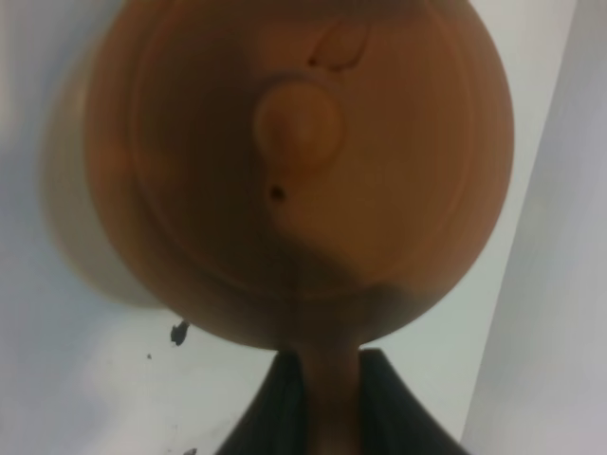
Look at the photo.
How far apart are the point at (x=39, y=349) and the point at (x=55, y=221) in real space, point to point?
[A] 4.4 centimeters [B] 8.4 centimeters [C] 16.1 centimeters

[A]

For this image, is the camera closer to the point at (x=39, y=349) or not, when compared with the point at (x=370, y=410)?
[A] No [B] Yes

[A]

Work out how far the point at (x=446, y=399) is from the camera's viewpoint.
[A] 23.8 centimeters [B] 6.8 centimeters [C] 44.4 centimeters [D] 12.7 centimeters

[C]

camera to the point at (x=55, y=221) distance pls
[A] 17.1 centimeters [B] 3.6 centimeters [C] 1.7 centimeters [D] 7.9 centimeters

[A]

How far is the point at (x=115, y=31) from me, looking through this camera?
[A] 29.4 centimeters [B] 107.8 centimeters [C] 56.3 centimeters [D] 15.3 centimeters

[D]

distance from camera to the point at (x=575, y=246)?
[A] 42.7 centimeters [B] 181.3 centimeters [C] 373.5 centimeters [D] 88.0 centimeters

[A]

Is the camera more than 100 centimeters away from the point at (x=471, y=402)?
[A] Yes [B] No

[B]

